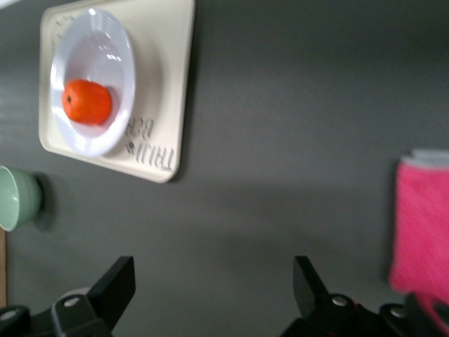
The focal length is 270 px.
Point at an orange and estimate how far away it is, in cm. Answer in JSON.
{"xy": [86, 100], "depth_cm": 40.2}
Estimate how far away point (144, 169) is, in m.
0.407
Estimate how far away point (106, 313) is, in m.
0.118
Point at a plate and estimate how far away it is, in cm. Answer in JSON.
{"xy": [94, 50], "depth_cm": 45.6}
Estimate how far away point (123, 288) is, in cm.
13.7
